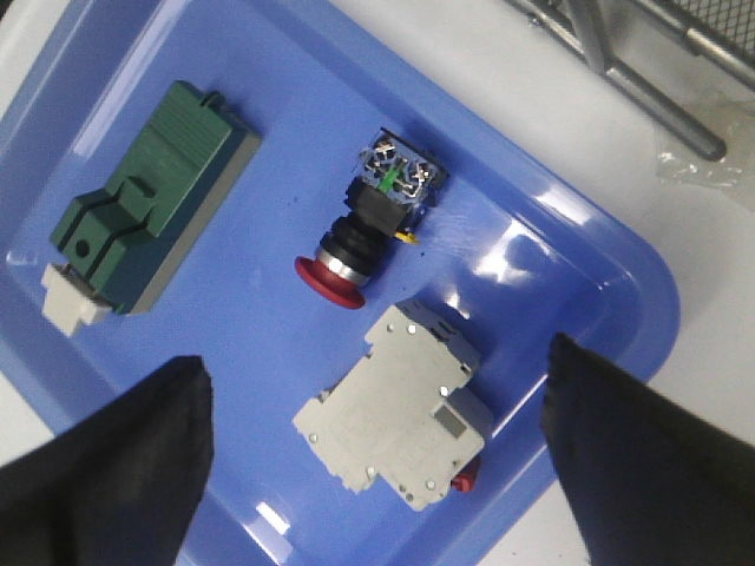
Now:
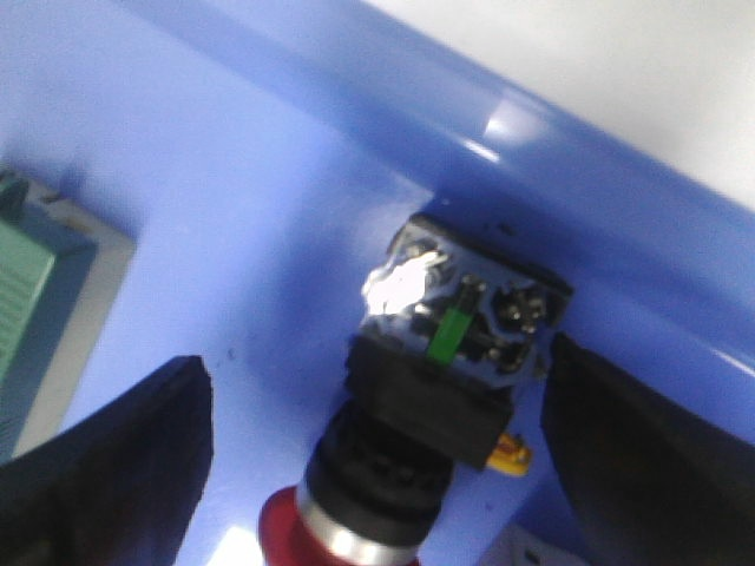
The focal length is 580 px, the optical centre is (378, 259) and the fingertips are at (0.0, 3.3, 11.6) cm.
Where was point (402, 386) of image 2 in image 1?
[366, 195]
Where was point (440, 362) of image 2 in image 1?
[383, 190]
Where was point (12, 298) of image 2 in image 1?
[209, 145]
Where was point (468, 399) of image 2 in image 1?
[392, 204]
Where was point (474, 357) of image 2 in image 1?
[397, 190]
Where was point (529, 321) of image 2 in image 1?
[422, 177]
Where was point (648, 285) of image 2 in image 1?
[481, 180]
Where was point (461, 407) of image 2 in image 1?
[388, 207]
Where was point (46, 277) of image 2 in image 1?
[226, 138]
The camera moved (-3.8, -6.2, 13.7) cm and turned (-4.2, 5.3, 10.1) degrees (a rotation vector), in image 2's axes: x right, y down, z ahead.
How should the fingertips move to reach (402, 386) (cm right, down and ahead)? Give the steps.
Same point in image 1: (366, 195)
Lens distortion: small
Without the rotation = (366, 195) rotated by (4.2, -5.3, -10.1) degrees = (297, 159)
Parallax in y = 159 - 386 = -227 px
Pixels from centre = 159 - 259 = -100 px
Depth = (focal length * move down - pixels from centre * move ahead) / parallax = (580 * (-6.2) - (-100) * 13.7) / (-227) = (-3596 - (-1370)) / (-227) = -2226 / (-227) = 9.8 cm
Right of the camera = (x - centre x) * depth / focal length = (402 - 378) * 9.8 / 580 = 0.4 cm
Down from the camera = (y - centre y) * depth / focal length = (386 - 259) * 9.8 / 580 = 2.1 cm
From the fingertips = (right, down, depth) - fingertips = (0.4, 2.1, 9.8) - (0.0, 3.3, 11.6) = (0.4, -1.2, -1.8) cm
Would the fingertips close on that exact spot? maybe
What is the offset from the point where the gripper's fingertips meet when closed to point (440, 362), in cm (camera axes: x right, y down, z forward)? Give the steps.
Same point in image 1: (383, 190)
Lens distortion: small
Without the rotation = (383, 190) rotated by (4.2, -5.3, -10.1) degrees = (313, 151)
Parallax in y = 151 - 362 = -211 px
Pixels from centre = 151 - 259 = -108 px
Depth = (focal length * move down - pixels from centre * move ahead) / parallax = (580 * (-6.2) - (-108) * 13.7) / (-211) = (-3596 - (-1479.6)) / (-211) = -2116.4 / (-211) = 10.0 cm
Right of the camera = (x - centre x) * depth / focal length = (440 - 378) * 10.0 / 580 = 1.1 cm
Down from the camera = (y - centre y) * depth / focal length = (362 - 259) * 10.0 / 580 = 1.8 cm
From the fingertips = (right, down, depth) - fingertips = (1.1, 1.8, 10.0) - (0.0, 3.3, 11.6) = (1.1, -1.5, -1.6) cm
Would the fingertips close on that exact spot? no
